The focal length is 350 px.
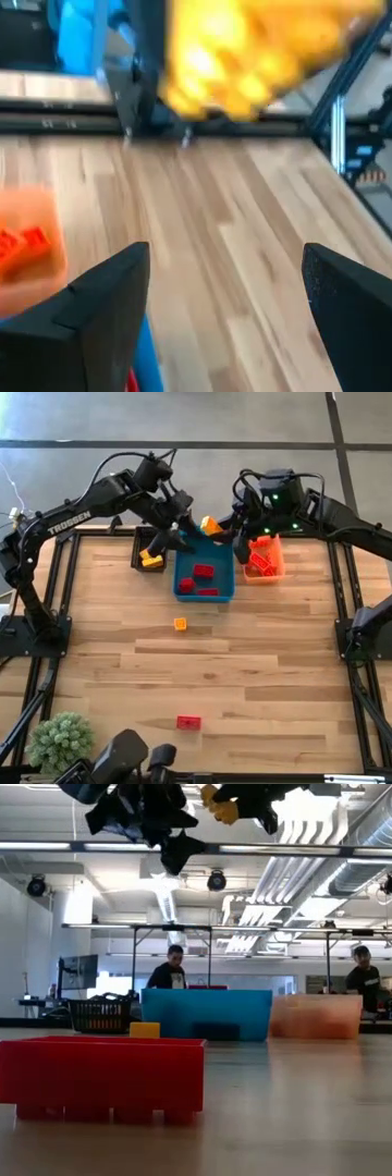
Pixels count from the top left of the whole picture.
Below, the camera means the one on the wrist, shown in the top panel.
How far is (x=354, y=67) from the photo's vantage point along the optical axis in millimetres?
675

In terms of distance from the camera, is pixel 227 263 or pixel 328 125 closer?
pixel 227 263

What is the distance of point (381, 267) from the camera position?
1.874 feet

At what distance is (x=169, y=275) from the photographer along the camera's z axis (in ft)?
1.487

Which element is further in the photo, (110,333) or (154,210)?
(154,210)

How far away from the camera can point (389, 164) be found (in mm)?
2861

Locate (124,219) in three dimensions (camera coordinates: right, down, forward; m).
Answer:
(-0.100, 0.033, 0.500)

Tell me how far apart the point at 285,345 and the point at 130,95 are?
0.505 meters

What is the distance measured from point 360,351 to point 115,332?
5.3cm

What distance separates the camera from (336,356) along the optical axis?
3.36 inches

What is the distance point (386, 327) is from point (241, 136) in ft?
2.243

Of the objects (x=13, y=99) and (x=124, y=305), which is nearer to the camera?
(x=124, y=305)

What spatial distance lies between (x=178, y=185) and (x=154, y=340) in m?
0.258

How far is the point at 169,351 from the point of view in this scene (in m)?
0.386

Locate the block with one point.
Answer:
(255, 49)

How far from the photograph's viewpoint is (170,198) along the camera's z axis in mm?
552

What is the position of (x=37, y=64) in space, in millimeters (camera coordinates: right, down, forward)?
(-905, -750, 2022)

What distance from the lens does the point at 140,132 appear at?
2.069 feet
